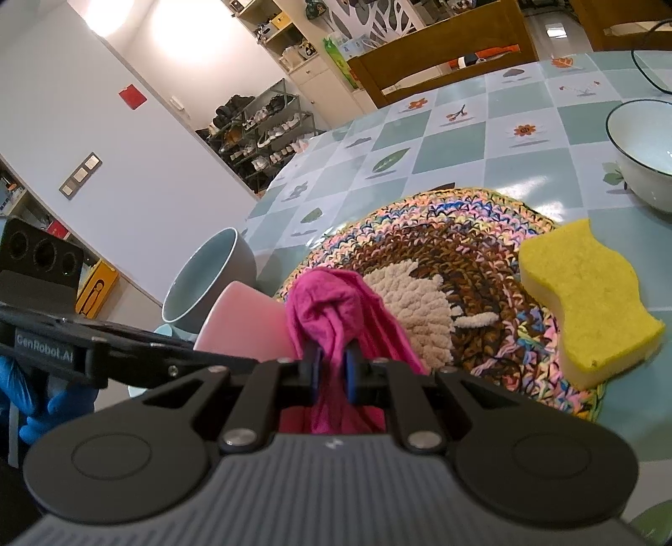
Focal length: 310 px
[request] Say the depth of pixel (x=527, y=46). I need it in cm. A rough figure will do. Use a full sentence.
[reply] The camera sees pixel (x=527, y=46) at a depth of 39 cm.
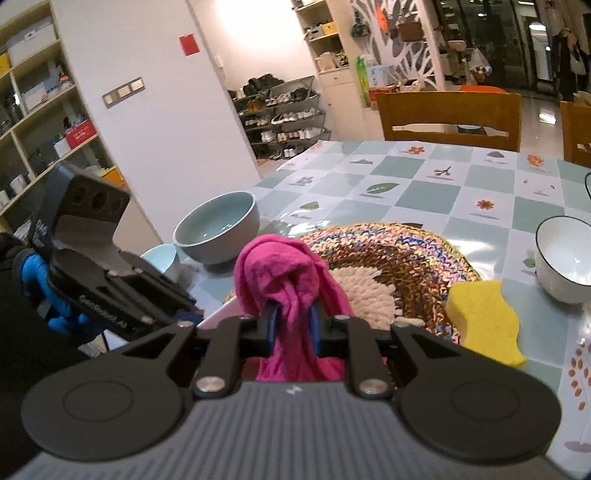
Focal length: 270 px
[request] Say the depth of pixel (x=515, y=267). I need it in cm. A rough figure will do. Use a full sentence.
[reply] The camera sees pixel (x=515, y=267) at a depth of 26 cm.
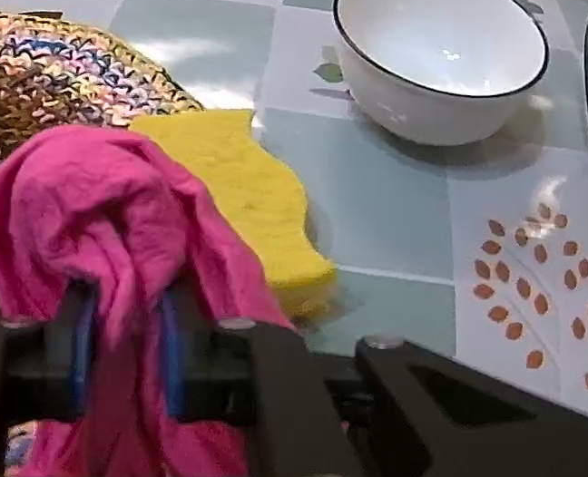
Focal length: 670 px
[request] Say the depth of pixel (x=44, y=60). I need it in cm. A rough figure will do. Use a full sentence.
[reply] The camera sees pixel (x=44, y=60) at a depth of 36 cm.
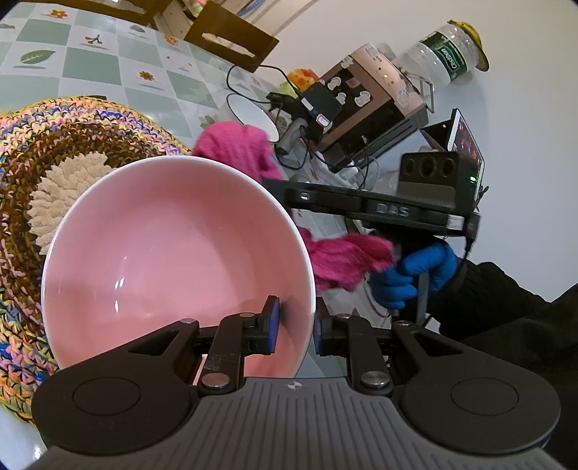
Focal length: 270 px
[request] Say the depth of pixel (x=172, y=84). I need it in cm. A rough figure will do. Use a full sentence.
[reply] The camera sees pixel (x=172, y=84) at a depth of 37 cm.
